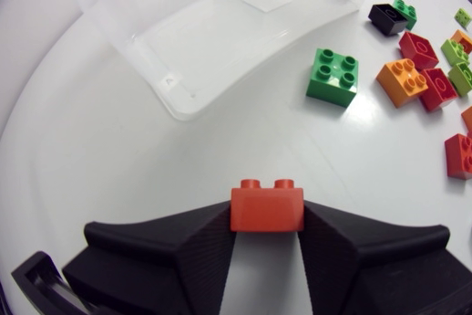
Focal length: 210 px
Give your best guess for how wide the small red brick at <267, 205> is. Measure in cm.
The small red brick at <267, 205> is approximately 1.9 centimeters in width.
How long is it, the small red brick at <267, 205>, in cm?
The length of the small red brick at <267, 205> is about 3.1 centimeters.
From the camera, how far is the small red brick at <267, 205>, in cm?
Along the camera's viewing axis, the small red brick at <267, 205> is 8.5 centimeters out.
